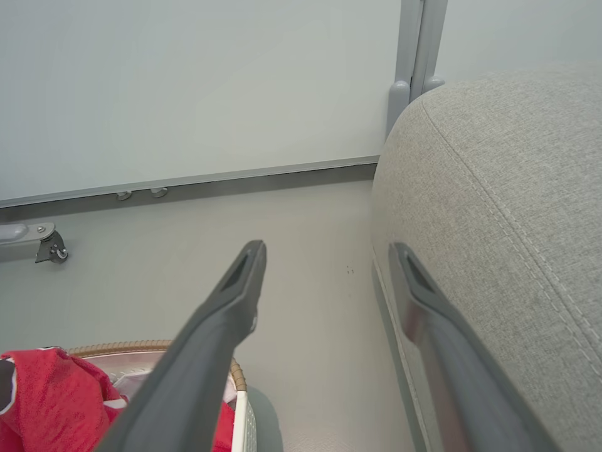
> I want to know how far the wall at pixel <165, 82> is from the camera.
60.9 centimeters
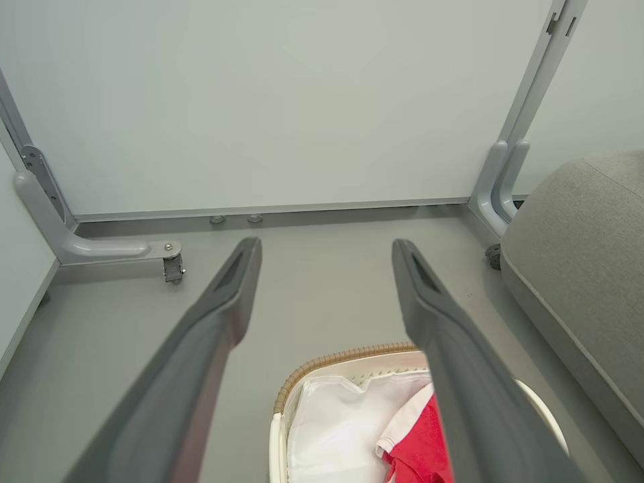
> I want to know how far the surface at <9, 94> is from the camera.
56.5 centimeters
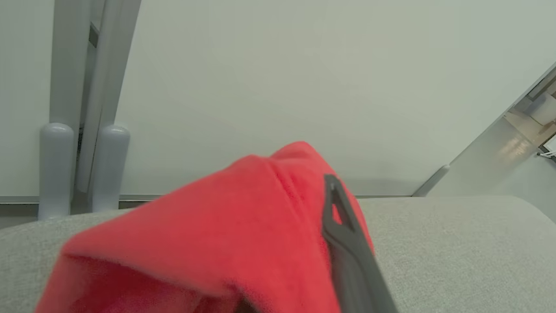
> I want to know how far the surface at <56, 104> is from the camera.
47.5 centimeters
